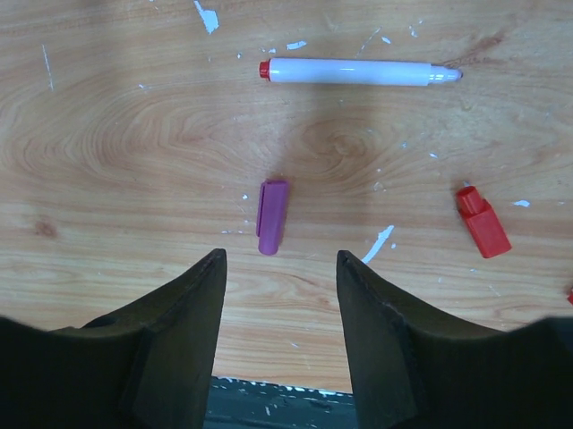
Prompt: What is the fingertip distance to the purple cap seen at (272, 217), in centimetres? Tell me briefly.
Response: 3.6 cm away.

